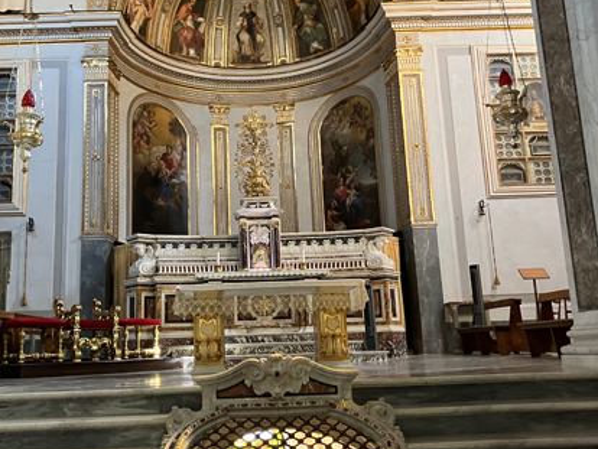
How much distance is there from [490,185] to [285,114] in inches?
179

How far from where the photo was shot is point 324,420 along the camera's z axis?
3988 mm

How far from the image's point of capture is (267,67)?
14.8 metres

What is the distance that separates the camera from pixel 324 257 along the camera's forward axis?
38.0ft

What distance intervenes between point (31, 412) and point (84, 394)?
0.34m

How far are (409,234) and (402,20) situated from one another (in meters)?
3.76

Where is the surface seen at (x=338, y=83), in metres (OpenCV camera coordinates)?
(0.79, -2.84, 14.40)

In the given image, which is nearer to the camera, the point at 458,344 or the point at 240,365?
the point at 240,365

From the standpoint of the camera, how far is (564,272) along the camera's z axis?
11.9 metres

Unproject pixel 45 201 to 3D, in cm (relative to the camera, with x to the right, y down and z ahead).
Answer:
(-422, -38, 1171)

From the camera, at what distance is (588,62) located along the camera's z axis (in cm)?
528

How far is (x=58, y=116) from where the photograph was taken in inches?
475

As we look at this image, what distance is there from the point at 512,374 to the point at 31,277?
8802 millimetres

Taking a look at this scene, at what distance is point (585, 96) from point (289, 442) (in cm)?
330

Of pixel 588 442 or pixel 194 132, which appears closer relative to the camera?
pixel 588 442

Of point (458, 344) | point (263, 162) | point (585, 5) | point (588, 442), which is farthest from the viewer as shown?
point (263, 162)

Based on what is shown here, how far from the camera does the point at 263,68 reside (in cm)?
1475

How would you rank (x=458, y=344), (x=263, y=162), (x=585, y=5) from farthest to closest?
1. (x=263, y=162)
2. (x=458, y=344)
3. (x=585, y=5)

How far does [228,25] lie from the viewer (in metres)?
14.9

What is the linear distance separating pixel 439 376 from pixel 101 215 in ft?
27.1

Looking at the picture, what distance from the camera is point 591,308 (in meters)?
5.30

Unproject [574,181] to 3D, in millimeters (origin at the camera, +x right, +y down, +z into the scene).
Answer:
(2033, -326, 5476)
